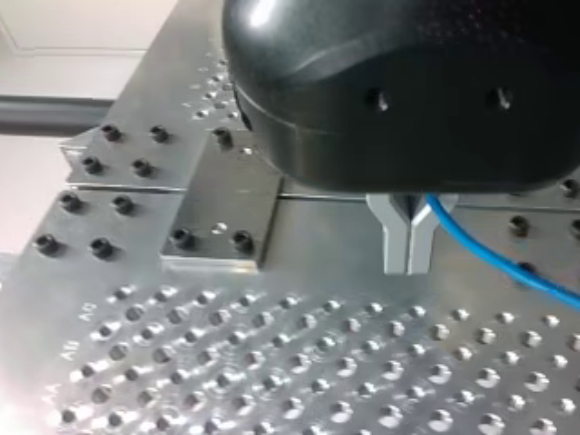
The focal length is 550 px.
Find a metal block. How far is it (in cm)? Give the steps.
Position in the image: (229, 203)
Edges: (188, 194), (272, 215)
Apparent size = √((272 - 188)² + (215 - 194)²) = 87 px
True size ≈ 4.9 cm
Depth = focal length · true size / apparent size = 550 · 4.9 / 87 = 31.0 cm
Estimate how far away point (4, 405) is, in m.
0.229
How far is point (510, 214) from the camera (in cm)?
29.3
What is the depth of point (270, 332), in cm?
24.9
